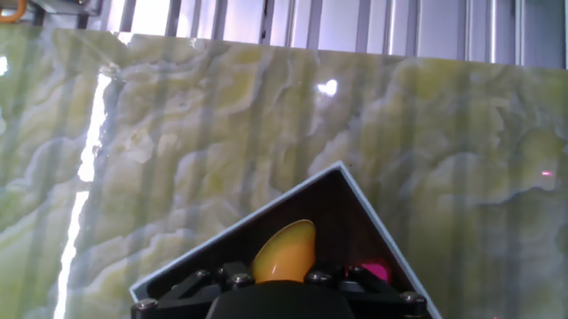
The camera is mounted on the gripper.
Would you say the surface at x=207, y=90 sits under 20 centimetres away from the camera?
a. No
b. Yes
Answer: a.
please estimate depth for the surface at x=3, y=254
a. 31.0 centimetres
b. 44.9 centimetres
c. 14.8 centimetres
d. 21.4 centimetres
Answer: a.
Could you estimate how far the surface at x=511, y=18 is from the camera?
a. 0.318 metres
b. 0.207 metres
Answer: a.
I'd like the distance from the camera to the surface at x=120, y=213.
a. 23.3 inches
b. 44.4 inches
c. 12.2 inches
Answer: c.
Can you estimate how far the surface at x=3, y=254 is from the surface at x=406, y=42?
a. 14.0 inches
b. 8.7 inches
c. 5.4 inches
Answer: a.
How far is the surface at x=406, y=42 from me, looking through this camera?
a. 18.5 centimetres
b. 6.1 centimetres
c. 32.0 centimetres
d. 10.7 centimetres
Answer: c.
